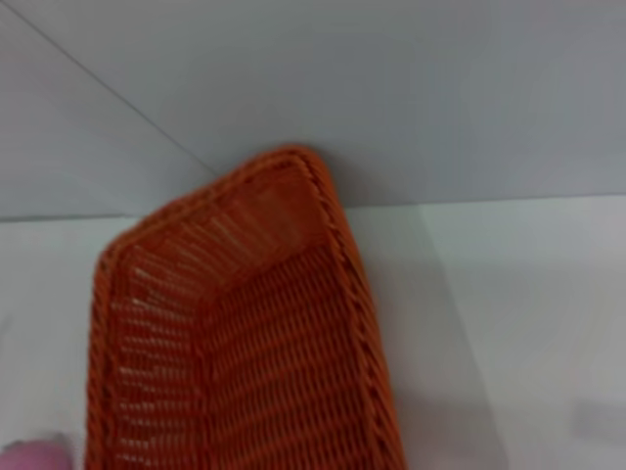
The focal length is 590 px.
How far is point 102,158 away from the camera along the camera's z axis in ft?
1.59

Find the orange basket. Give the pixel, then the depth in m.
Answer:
(255, 334), 0.455 m

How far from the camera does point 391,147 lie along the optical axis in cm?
37.6

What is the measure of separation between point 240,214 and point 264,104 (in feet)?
0.35

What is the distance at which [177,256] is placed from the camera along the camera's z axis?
0.47 meters

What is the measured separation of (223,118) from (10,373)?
0.39 metres

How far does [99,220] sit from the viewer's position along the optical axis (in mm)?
633

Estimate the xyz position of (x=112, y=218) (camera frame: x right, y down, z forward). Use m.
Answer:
(-0.216, -0.018, 0.621)

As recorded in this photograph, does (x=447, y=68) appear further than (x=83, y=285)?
No

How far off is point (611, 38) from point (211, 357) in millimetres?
349

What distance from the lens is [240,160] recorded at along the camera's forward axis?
43.4 cm

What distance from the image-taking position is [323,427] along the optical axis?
0.39 meters

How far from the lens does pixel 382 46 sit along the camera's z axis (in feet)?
0.95

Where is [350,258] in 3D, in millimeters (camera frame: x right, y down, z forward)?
(18, 13, 350)

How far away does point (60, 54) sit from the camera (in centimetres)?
35.4

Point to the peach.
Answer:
[34, 456]

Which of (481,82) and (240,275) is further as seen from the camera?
(240,275)
